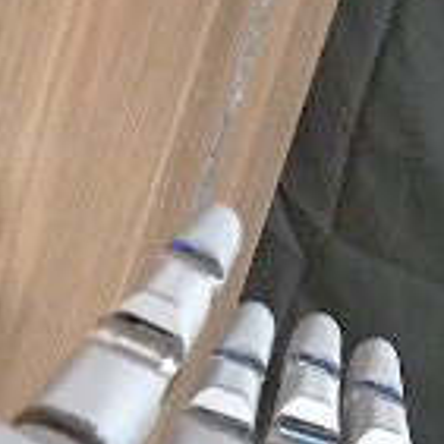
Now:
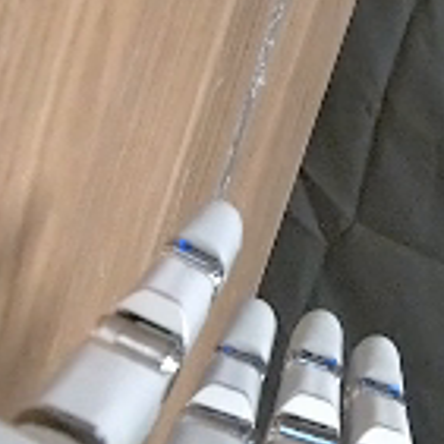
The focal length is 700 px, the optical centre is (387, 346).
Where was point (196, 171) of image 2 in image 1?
[176, 180]
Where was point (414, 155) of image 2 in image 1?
[388, 172]
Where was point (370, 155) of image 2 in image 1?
[345, 172]
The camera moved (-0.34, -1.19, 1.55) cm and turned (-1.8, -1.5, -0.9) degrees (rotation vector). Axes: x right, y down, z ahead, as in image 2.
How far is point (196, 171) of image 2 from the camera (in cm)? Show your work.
Same point in image 1: (176, 180)
Lens distortion: small, but non-square pixels can throw off triangulation
Depth by eye ≈ 32.6 cm
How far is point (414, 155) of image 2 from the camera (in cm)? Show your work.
Same point in image 1: (388, 172)
Lens distortion: small, but non-square pixels can throw off triangulation
Depth by eye ≈ 64.4 cm
